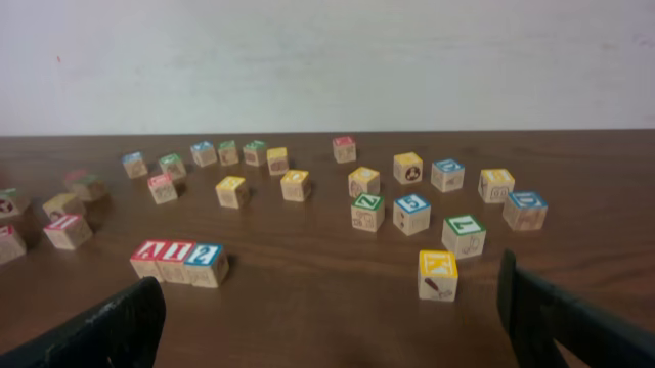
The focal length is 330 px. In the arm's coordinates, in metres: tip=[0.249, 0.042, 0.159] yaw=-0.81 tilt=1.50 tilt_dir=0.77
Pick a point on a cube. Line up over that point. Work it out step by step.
Cube: at (206, 264)
Where the gripper would land: below the image
Gap right in the image ≈ -0.126 m
Gap up in the image ≈ 0.171 m
Image right, in the arm's axes = (cos(yaw), sin(yaw)) = (cos(-0.81), sin(-0.81)) = (0.689, -0.724)
Image up, in the arm's axes = (-sin(yaw), cos(yaw)) = (0.724, 0.689)
Move = gap right * image right + gap up * image up = -0.126 * (0.689, -0.724) + 0.171 * (0.724, 0.689) = (0.037, 0.209) m
Goal = tip + move = (0.249, 0.042) + (0.037, 0.209) = (0.286, 0.251) m
Distance to move = sqrt(0.037^2 + 0.209^2) = 0.212 m
Lined up before moving (within 0.02 m)? 0.212 >= 0.02, so no
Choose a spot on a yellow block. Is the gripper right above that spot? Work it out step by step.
Yellow block: at (437, 265)
Where the gripper would land: below the image
Gap right in the image ≈ 0.085 m
Gap up in the image ≈ 0.151 m
Image right, in the arm's axes = (cos(yaw), sin(yaw)) = (cos(-0.81), sin(-0.81)) = (0.689, -0.724)
Image up, in the arm's axes = (-sin(yaw), cos(yaw)) = (0.724, 0.689)
Move = gap right * image right + gap up * image up = 0.085 * (0.689, -0.724) + 0.151 * (0.724, 0.689) = (0.168, 0.042) m
Goal = tip + move = (0.249, 0.042) + (0.168, 0.042) = (0.417, 0.084) m
Distance to move = sqrt(0.168^2 + 0.042^2) = 0.173 m
Lined up (within 0.02 m)? 0.173 >= 0.02, so no
